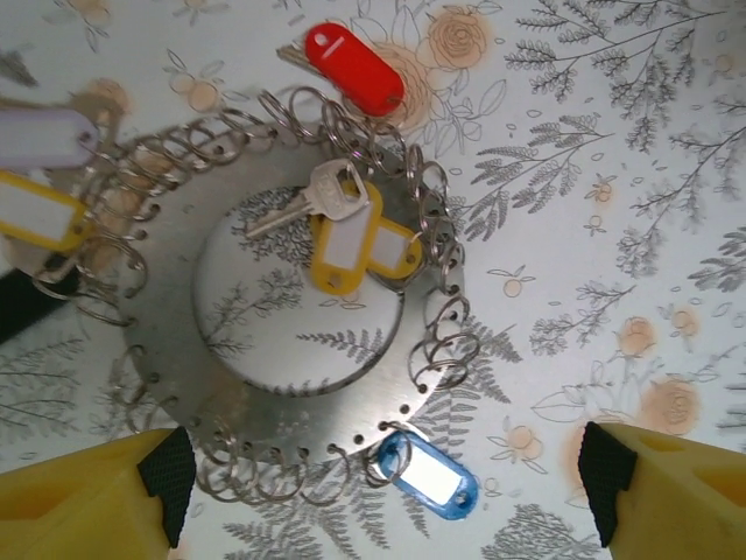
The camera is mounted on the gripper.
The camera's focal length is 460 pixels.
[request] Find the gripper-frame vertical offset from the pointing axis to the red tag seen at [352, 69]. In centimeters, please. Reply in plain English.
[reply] In the tool frame, the vertical correction needed to align with the red tag seen at [352, 69] is 6.9 centimeters up.
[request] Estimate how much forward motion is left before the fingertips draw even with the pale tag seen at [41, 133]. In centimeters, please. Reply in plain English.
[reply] The along-axis distance from the fingertips to the pale tag seen at [41, 133] works out to 11.5 centimeters.
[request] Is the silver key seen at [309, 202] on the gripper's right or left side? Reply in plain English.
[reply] With the gripper as reference, the silver key seen at [309, 202] sits to the left.
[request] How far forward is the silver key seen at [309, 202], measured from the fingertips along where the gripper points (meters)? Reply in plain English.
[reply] The remaining forward travel before the fingers are even with the silver key seen at [309, 202] is 0.113 meters.
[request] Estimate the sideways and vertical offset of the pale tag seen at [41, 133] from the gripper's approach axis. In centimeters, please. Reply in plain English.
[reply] To center the pale tag seen at [41, 133] on the tool axis, the gripper moves 13.5 centimeters left and 4.7 centimeters up.
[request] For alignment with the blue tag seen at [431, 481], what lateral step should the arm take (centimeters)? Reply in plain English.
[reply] Lining my fingers up with the blue tag seen at [431, 481] takes a sideways move of 2.1 centimeters right.
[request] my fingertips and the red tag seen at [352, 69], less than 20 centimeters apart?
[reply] yep
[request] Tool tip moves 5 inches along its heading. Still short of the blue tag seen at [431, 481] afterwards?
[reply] nope
